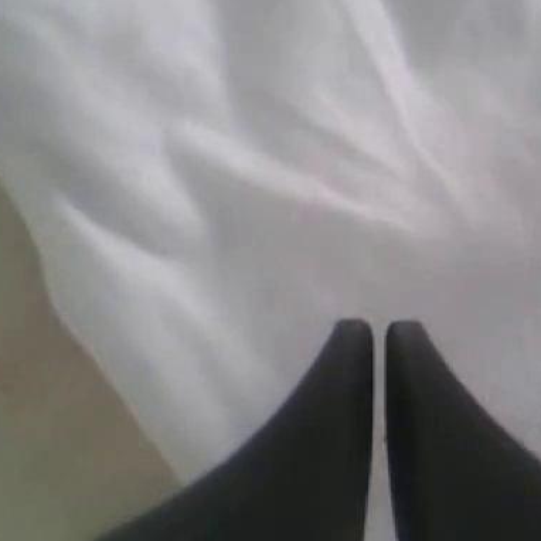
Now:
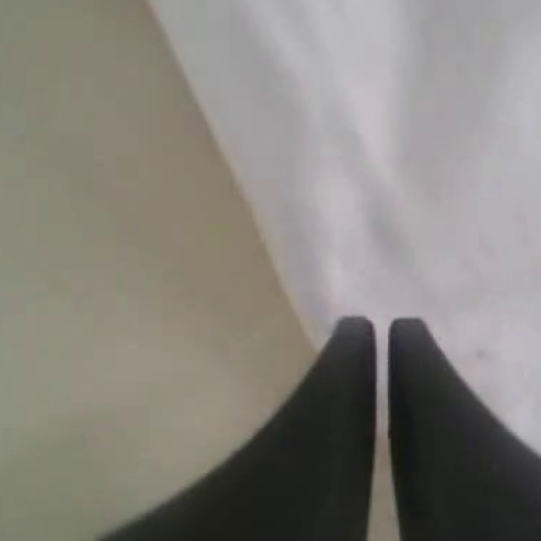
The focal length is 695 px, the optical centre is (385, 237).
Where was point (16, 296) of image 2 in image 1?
out of view
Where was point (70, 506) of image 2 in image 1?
out of view
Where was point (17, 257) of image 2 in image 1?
out of view
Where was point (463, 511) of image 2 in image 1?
on the gripper
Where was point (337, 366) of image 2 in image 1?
on the gripper
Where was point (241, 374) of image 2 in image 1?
out of view
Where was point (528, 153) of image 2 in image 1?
hidden
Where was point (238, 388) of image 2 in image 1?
out of view
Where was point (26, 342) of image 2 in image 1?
out of view
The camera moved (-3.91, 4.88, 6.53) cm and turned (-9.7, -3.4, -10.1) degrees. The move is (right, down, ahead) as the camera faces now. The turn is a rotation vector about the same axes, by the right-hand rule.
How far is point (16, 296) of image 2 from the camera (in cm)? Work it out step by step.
Same point in image 1: out of view, so can't triangulate
Depth by eye ≈ 11.4 cm
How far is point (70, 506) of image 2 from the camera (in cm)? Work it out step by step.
Same point in image 1: out of view, so can't triangulate
Depth by eye ≈ 13.3 cm
